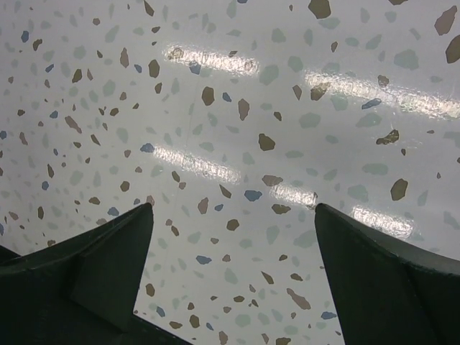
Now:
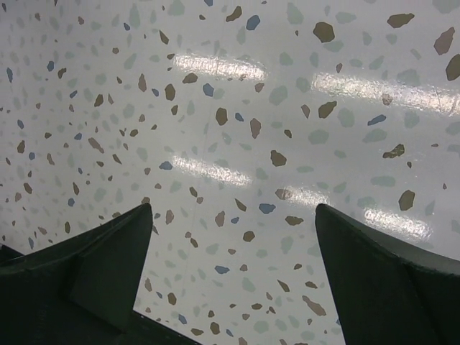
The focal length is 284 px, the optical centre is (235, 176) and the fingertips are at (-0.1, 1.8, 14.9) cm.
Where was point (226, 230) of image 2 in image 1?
[209, 218]
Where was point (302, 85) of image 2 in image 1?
[294, 64]
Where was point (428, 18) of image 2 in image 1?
out of view
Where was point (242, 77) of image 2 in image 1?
[231, 54]
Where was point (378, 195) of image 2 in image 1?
[369, 183]
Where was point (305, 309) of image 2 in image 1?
[289, 302]
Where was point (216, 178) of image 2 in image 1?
[200, 162]
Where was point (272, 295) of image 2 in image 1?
[256, 288]
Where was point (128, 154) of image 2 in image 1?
[107, 134]
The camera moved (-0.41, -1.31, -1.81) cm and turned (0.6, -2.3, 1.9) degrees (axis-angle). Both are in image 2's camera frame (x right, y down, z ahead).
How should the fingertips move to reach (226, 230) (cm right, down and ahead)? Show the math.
Same point in image 1: (209, 218)
Lens distortion: small
Corrected for the turn = (209, 218) rotated by (-0.6, 2.3, -1.9) degrees = (222, 222)
Shift in y = 222 - 230 = -8 px, too small to triangulate
Depth ≈ 33.9 cm
Right of the camera = (x - centre x) · depth / focal length = (226 - 235) · 33.9 / 284 = -1.1 cm
Down from the camera = (y - centre y) · depth / focal length = (230 - 176) · 33.9 / 284 = 6.4 cm
From the fingertips = (right, down, depth) - fingertips = (-1.1, 6.4, 33.9) - (-0.1, 1.8, 14.9) = (-1.0, 4.6, 19.0) cm
Between the fingers? no
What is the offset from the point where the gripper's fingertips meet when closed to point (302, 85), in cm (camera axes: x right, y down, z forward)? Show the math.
Same point in image 1: (294, 64)
Lens distortion: small
Corrected for the turn = (294, 64) rotated by (-0.6, 2.3, -1.9) degrees = (302, 64)
Shift in y = 64 - 85 = -21 px
Pixels from centre = 64 - 176 = -112 px
Depth = (focal length · move down - pixels from centre · move ahead) / shift = (284 · (-1.31) - (-112) · (-1.81)) / (-21) = (-372.04 - 202.72) / (-21) = -574.76 / (-21) = 27.4 cm
Right of the camera = (x - centre x) · depth / focal length = (302 - 235) · 27.4 / 284 = 6.5 cm
Down from the camera = (y - centre y) · depth / focal length = (85 - 176) · 27.4 / 284 = -8.8 cm
From the fingertips = (right, down, depth) - fingertips = (6.5, -8.8, 27.4) - (-0.1, 1.8, 14.9) = (6.6, -10.6, 12.5) cm
Between the fingers? no
